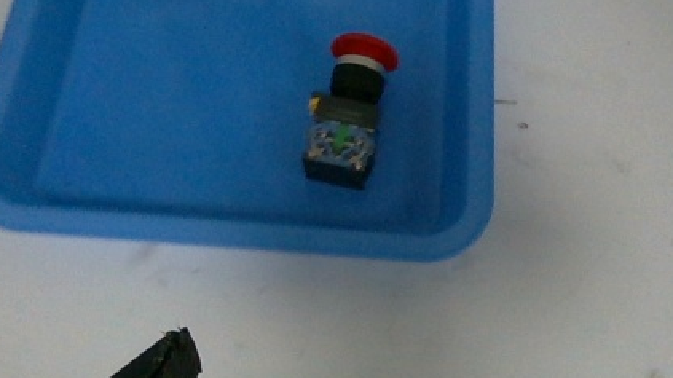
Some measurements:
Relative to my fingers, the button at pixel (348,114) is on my left.
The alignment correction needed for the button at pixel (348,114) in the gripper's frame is 2.8 cm to the left and 5.4 cm down.
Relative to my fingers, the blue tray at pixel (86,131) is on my left.
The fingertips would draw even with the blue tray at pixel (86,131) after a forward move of 24.8 cm.
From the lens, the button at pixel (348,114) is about 32.8 cm away.
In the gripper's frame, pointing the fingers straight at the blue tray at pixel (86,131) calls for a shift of 17.5 cm to the left and 7.2 cm down.
